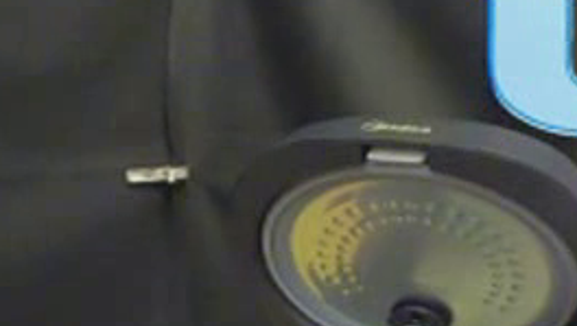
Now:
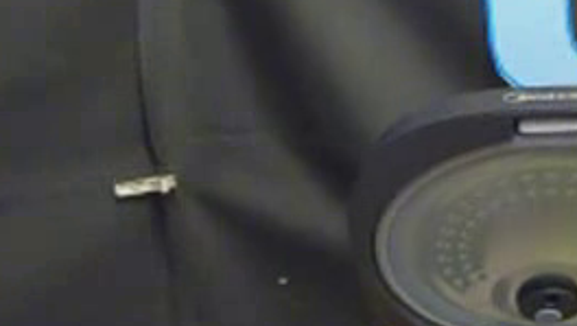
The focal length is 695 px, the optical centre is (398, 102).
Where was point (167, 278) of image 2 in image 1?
[168, 261]
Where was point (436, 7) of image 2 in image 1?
[442, 28]
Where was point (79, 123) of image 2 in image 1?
[103, 113]
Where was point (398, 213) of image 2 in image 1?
[277, 222]
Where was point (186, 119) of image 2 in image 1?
[204, 116]
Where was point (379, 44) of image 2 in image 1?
[387, 58]
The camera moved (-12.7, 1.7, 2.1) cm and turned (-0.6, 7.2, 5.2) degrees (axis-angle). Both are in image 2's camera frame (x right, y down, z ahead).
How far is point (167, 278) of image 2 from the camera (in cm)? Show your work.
In image 1: (168, 261)
Lens distortion: too large to triangulate
Estimated depth ≈ 111.2 cm
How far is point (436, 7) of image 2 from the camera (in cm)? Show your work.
In image 1: (442, 28)
Lens distortion: too large to triangulate
Estimated depth ≈ 98.5 cm
